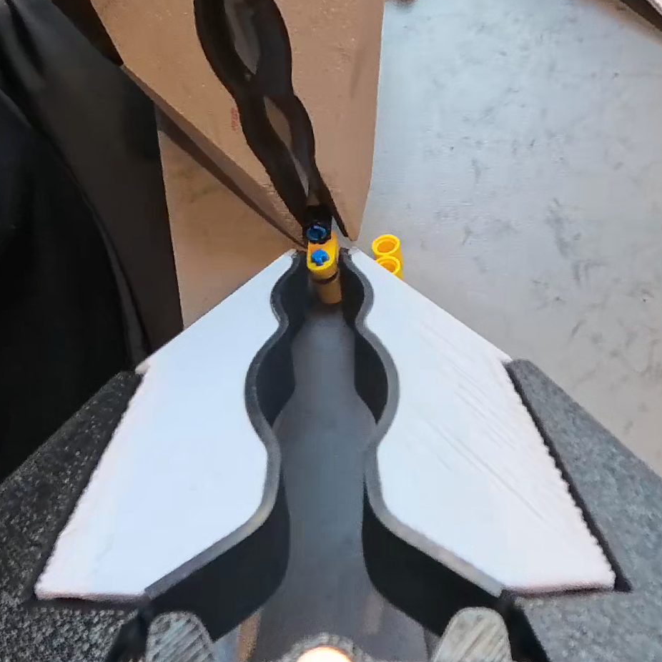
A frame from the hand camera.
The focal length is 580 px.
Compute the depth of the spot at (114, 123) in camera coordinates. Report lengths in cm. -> 27 cm
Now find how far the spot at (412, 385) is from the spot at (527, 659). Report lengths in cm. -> 4 cm
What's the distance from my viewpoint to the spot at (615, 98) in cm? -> 17 cm
